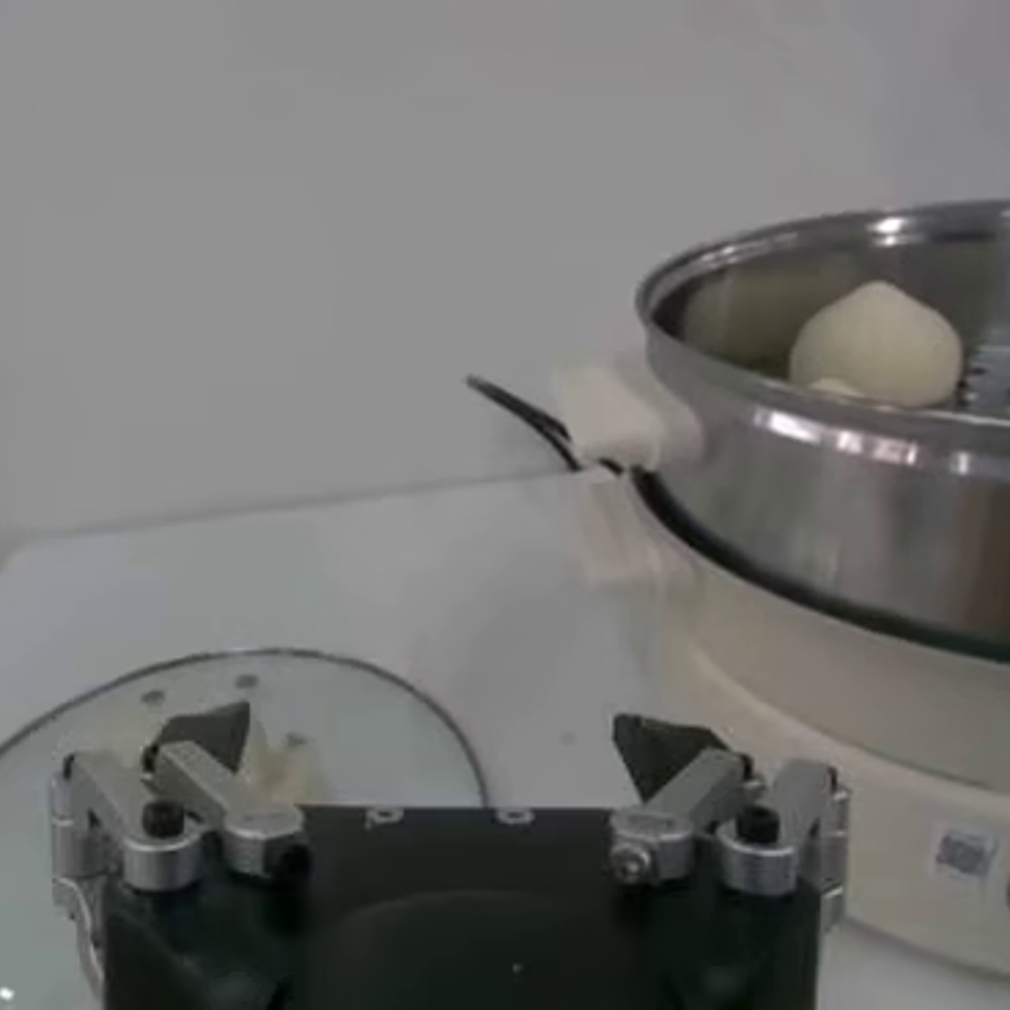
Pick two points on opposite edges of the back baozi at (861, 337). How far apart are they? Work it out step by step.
True size ≈ 7.1 cm
Edges: (804, 325), (962, 360)
Apparent size = √((962 − 804)² + (360 − 325)²) = 162 px
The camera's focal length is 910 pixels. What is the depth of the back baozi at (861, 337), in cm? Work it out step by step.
Depth = focal length × true size / apparent size = 910 × 7.1 / 162 = 39.9 cm
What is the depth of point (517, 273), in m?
0.646
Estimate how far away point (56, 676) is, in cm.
56.0
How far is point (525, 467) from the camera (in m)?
0.721
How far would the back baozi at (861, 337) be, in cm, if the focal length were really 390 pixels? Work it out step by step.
Depth = focal length × true size / apparent size = 390 × 7.1 / 162 = 17.1 cm
